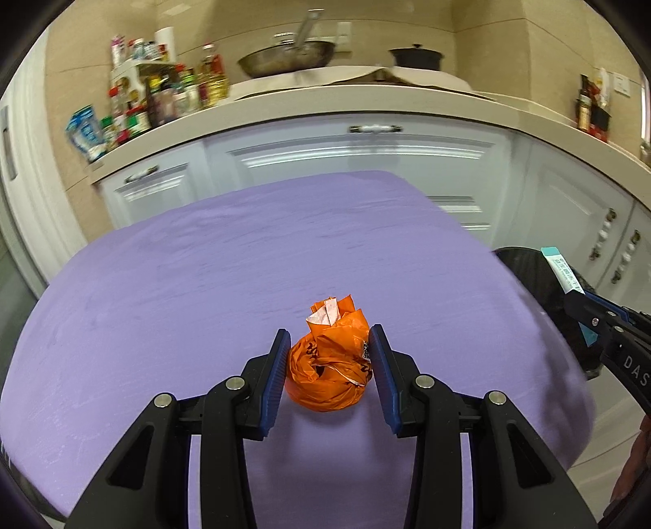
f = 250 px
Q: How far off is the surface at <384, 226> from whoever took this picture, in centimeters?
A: 28
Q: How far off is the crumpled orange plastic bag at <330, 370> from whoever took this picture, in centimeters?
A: 10
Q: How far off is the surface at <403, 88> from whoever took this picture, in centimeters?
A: 40
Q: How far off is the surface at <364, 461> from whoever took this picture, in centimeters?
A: 11
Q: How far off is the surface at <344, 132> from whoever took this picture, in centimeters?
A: 48
